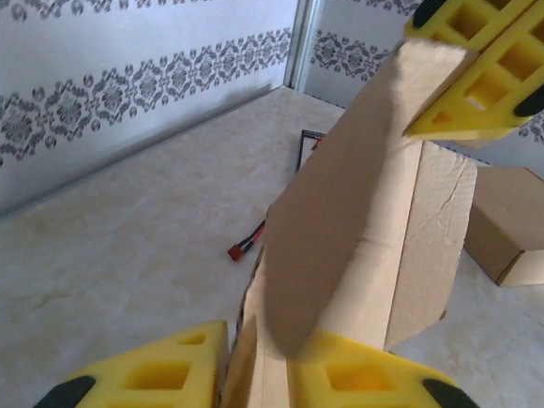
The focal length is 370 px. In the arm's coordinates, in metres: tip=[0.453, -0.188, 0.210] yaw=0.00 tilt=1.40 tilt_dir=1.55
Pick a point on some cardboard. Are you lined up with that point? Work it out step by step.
Cardboard: pixel (514, 231)
Going straight down, the gripper lands at: (257, 341)
Gap right in the image ~ 0.292 m
Gap up in the image ~ 0.243 m
Image right, in the arm's axes = (cos(yaw), sin(yaw)) = (cos(0.00), sin(0.00)) = (1.000, 0.000)
Image up, in the arm's axes = (-sin(yaw), cos(yaw)) = (0.000, 1.000)
Move = gap right * image right + gap up * image up = 0.292 * (1.000, 0.000) + 0.243 * (0.000, 1.000) = (0.292, 0.243) m
Goal = tip + move = (0.453, -0.188) + (0.292, 0.243) = (0.745, 0.055) m
Length of the move = sqrt(0.292**2 + 0.243**2) = 0.380 m
Lined up (within 0.02 m)? 0.380 >= 0.02, so no
